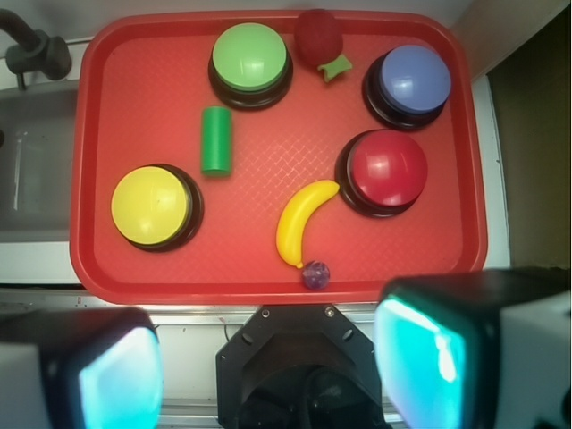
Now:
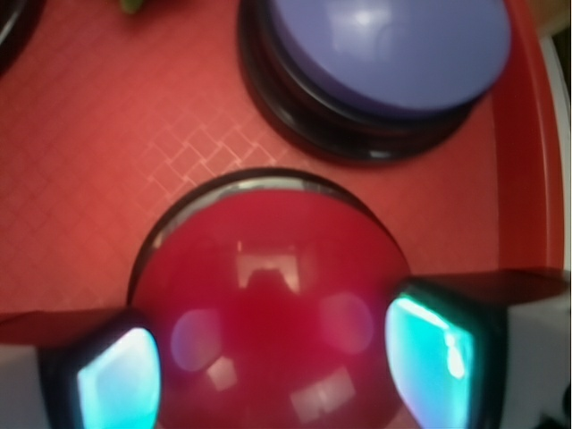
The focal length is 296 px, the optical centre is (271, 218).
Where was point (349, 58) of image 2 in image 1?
[401, 98]
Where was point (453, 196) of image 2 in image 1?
[439, 142]
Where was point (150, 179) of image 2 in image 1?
[336, 135]
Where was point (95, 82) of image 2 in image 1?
[316, 105]
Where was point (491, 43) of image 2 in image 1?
[443, 90]
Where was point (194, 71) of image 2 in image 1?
[347, 102]
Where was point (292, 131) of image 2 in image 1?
[382, 119]
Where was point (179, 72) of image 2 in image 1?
[343, 102]
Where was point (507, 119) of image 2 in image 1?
[457, 113]
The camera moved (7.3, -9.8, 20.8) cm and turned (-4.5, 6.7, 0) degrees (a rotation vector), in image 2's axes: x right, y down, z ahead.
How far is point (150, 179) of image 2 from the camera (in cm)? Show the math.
Match in image 1: (336, 135)
Lens distortion: small
Without the rotation = (336, 135) rotated by (4.5, -6.7, 0) degrees = (302, 111)
Parallax in x = 302 - 150 = 152 px
Pixels from centre = 302 - 271 = 31 px
Depth = (focal length · move right - pixels from centre · move ahead) / parallax = (296 · 7.3 - 31 · 20.8) / 152 = (2160.8 - 644.8) / 152 = 1516 / 152 = 10.0 cm
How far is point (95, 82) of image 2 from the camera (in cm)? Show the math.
Match in image 1: (316, 105)
Lens distortion: too large to triangulate
Depth by eye ≈ 9.7 cm
